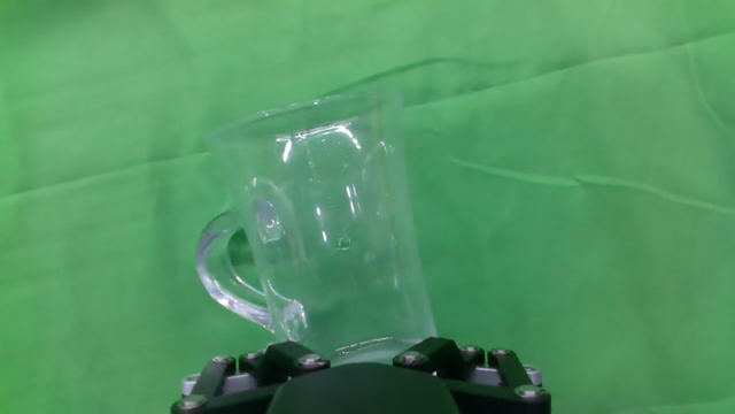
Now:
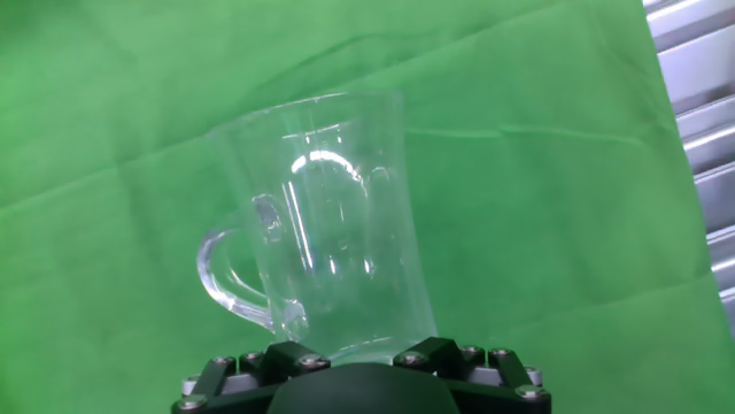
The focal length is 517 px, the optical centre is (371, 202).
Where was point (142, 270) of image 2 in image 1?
[153, 283]
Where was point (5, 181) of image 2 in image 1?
[27, 163]
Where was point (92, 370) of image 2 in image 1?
[71, 394]
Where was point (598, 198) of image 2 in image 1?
[686, 271]
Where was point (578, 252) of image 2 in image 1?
[658, 332]
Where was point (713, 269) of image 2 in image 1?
out of view
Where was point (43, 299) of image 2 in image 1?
[36, 301]
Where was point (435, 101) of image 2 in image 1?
[508, 137]
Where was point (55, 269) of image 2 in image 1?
[58, 268]
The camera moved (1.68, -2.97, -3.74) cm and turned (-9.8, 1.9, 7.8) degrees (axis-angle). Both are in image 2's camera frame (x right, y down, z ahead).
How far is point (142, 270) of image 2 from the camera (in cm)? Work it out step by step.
Same point in image 1: (153, 283)
Lens distortion: small
Corrected for the turn = (153, 283) rotated by (9.8, -1.9, -7.8) degrees = (143, 225)
Shift in y = 225 - 270 = -45 px
Pixels from centre = 225 - 202 = 23 px
Depth = (focal length * move down - pixels from centre * move ahead) / shift = (517 * (-2.97) - 23 * (-3.74)) / (-45) = (-1535.49 - (-86.02)) / (-45) = -1449.47 / (-45) = 32.2 cm
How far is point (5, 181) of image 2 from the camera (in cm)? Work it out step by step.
Same point in image 1: (27, 163)
Lens distortion: small
Corrected for the turn = (27, 163) rotated by (9.8, -1.9, -7.8) degrees = (-14, 121)
Shift in y = 121 - 181 = -60 px
Pixels from centre = 121 - 202 = -81 px
Depth = (focal length * move down - pixels from centre * move ahead) / shift = (517 * (-2.97) - (-81) * (-3.74)) / (-60) = (-1535.49 - 302.94) / (-60) = -1838.43 / (-60) = 30.6 cm
